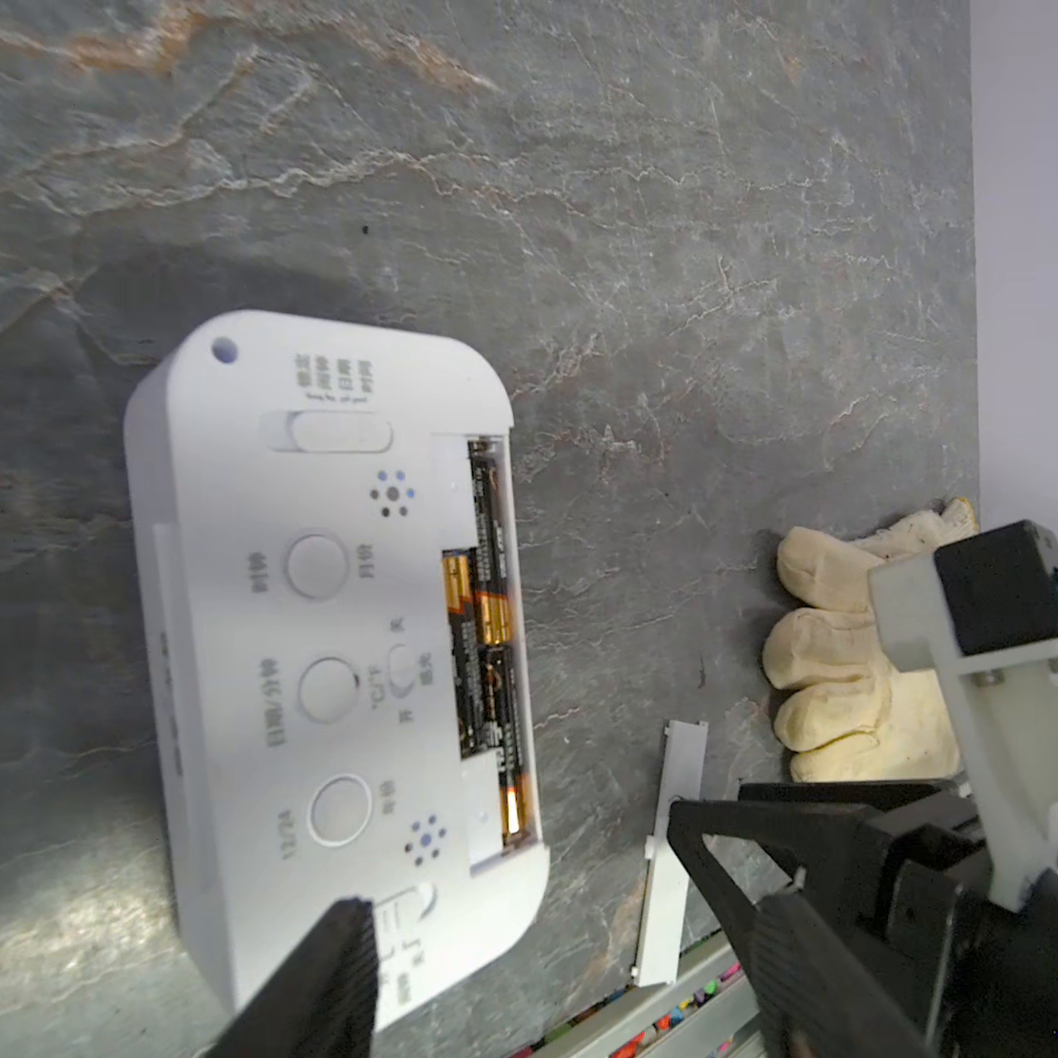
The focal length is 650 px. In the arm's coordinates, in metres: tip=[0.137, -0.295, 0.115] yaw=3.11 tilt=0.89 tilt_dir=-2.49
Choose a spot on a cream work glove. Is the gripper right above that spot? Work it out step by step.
Cream work glove: at (861, 726)
Going straight down, the gripper lands at: (380, 843)
Gap right in the image ~ 0.302 m
Gap up in the image ~ -0.019 m, after correcting for the viewing angle (in raw pixels, the point is above the landing spot)
Image right, in the arm's axes = (cos(yaw), sin(yaw)) = (cos(3.11), sin(3.11)) = (-1.000, 0.032)
Image up, in the arm's axes = (-sin(yaw), cos(yaw)) = (-0.032, -1.000)
Move = gap right * image right + gap up * image up = 0.302 * (-1.000, 0.032) + (-0.019) * (-0.032, -1.000) = (-0.301, 0.029) m
New position = tip + move = (0.137, -0.295) + (-0.301, 0.029) = (-0.164, -0.266) m
Length of the move = sqrt((-0.301)**2 + 0.029**2) = 0.302 m
Lined up (within 0.02 m)? 0.302 >= 0.02, so no
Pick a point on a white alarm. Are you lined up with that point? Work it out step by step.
White alarm: at (316, 438)
Going straight down, the gripper lands at: (380, 843)
Gap right in the image ~ -0.014 m
Gap up in the image ~ 0.076 m
Image right, in the arm's axes = (cos(yaw), sin(yaw)) = (cos(3.11), sin(3.11)) = (-1.000, 0.032)
Image up, in the arm's axes = (-sin(yaw), cos(yaw)) = (-0.032, -1.000)
Move = gap right * image right + gap up * image up = -0.014 * (-1.000, 0.032) + 0.076 * (-0.032, -1.000) = (0.012, -0.076) m
New position = tip + move = (0.137, -0.295) + (0.012, -0.076) = (0.149, -0.371) m
Length of the move = sqrt(0.012**2 + (-0.076)**2) = 0.077 m
Lined up (within 0.02 m)? 0.077 >= 0.02, so no
